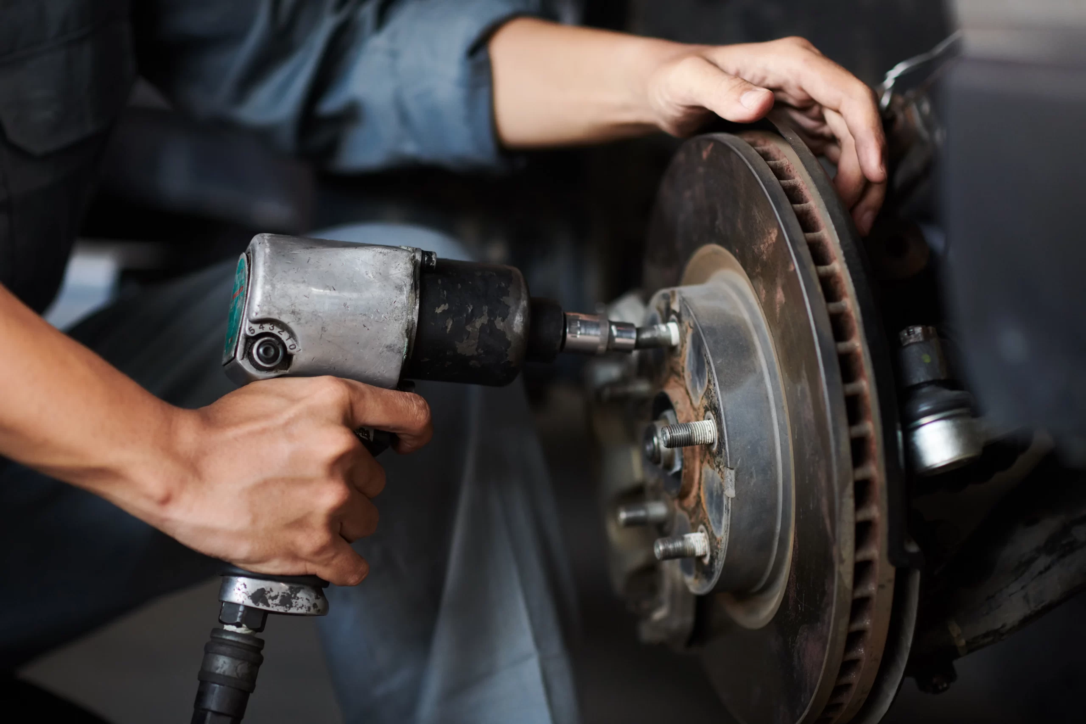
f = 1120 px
How far is the spot at 437,581 from me, looking through this camera?
1: 70.1cm
2: 128.1cm
Answer:
1
How far is the metal tool casing @ 328,309 from me, looking through this camera?
1: 54.3cm
2: 260.5cm
3: 119.0cm
4: 24.8cm
Answer:
1
How far is the spot at 397,616 from me, looking through this camera?
1: 195.6cm
2: 115.1cm
3: 67.8cm
4: 39.9cm
Answer:
3
How far is the spot at 85,507 from me, looking through this camera?
1: 19.0cm
2: 69.6cm
3: 9.9cm
4: 36.3cm
Answer:
2
